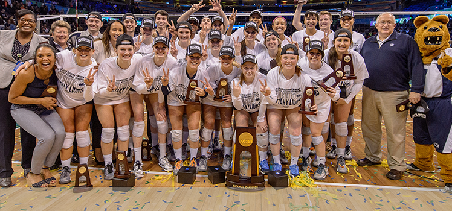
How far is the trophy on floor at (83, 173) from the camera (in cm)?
295.3
